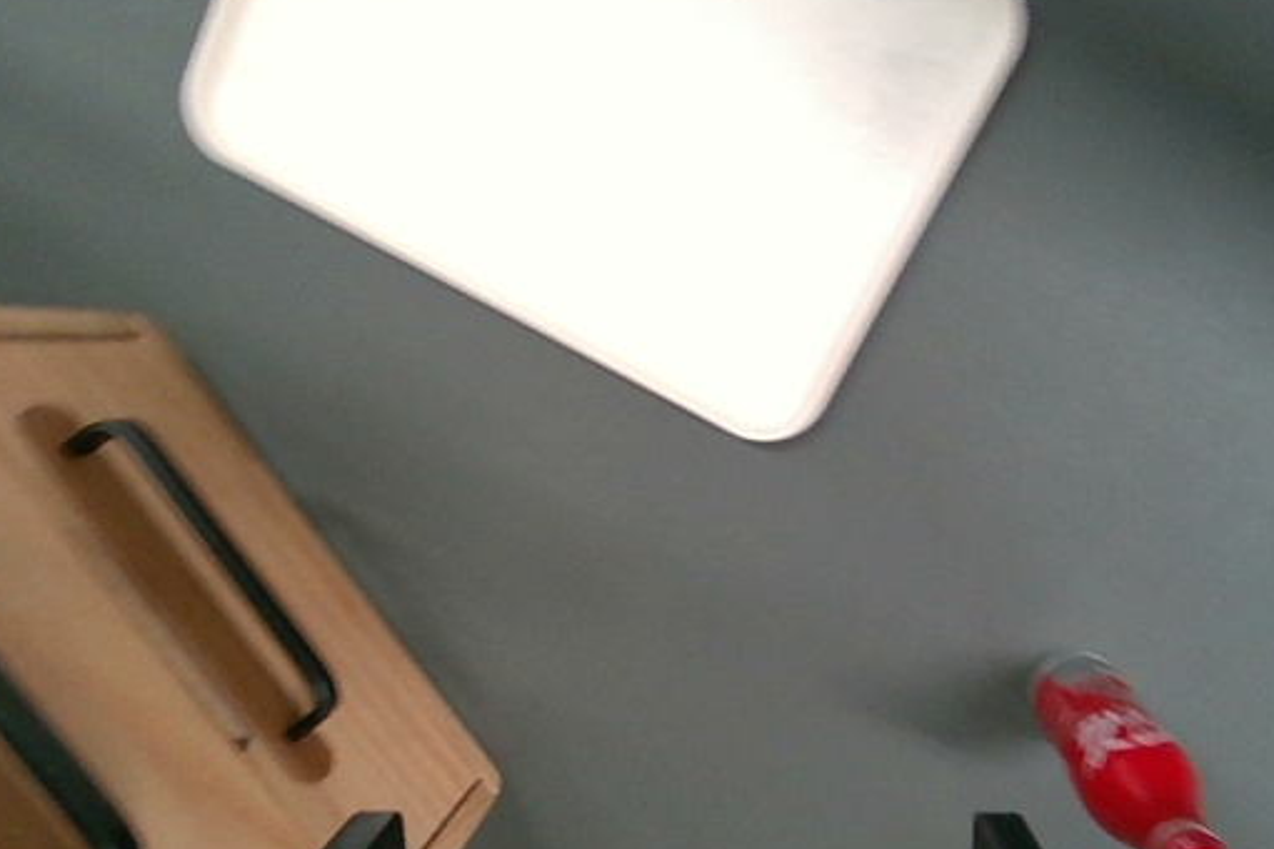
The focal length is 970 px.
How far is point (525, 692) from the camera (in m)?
0.577
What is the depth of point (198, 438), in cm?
52.1
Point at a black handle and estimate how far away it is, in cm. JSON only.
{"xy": [113, 428], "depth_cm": 42.5}
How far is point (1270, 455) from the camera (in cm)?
51.7
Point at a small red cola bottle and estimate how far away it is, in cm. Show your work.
Location: (1135, 777)
Edges: (1094, 819), (1181, 747)
Size in the image = √((1181 - 1094)² + (819 - 747)²) = 113 px
Physical size ≈ 5.1 cm
Depth = focal length × physical size / size in the image = 970 × 5.1 / 113 = 43.8 cm
